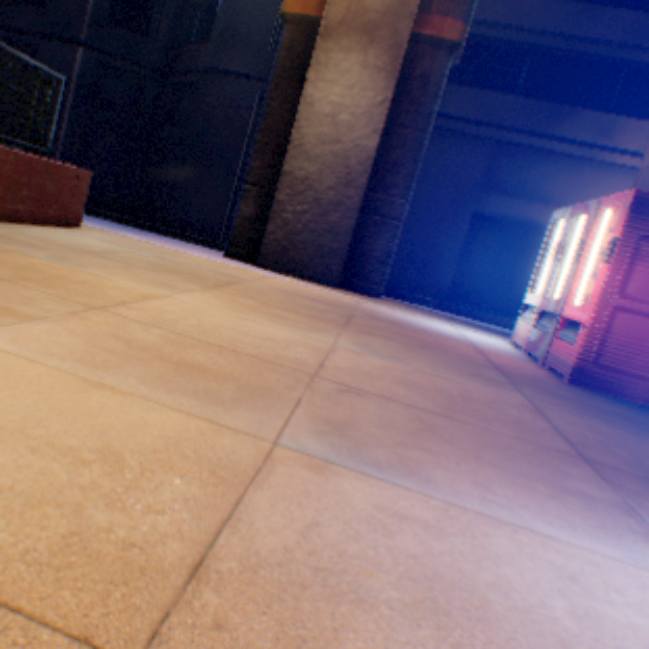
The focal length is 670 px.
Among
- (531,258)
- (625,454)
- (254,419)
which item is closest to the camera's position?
(254,419)

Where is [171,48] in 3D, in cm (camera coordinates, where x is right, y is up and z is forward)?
(-617, 1099, 2564)

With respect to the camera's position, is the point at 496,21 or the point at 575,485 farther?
the point at 496,21

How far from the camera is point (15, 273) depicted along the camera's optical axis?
459cm

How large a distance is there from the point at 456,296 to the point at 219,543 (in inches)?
1000

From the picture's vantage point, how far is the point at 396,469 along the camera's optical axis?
2.78 m

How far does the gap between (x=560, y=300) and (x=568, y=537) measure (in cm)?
635

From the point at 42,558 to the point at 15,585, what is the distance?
119mm

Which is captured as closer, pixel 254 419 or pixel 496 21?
pixel 254 419

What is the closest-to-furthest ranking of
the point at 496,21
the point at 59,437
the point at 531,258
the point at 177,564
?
the point at 177,564 → the point at 59,437 → the point at 496,21 → the point at 531,258

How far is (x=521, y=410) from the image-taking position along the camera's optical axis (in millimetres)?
5028

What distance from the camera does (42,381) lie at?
2453 mm

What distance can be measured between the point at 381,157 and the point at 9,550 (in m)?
11.6

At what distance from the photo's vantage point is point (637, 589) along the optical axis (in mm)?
2339

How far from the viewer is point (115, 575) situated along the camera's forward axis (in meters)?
1.39

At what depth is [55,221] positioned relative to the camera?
9.16 metres

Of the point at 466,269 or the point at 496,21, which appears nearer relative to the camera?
the point at 496,21

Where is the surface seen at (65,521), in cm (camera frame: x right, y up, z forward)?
(-63, -48, 153)

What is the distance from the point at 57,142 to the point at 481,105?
591 inches

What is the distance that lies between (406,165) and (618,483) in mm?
9314

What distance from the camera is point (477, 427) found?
4.04 meters

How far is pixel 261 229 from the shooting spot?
41.2 feet

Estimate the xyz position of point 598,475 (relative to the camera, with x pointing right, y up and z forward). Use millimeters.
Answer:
(1335, -765, 3757)
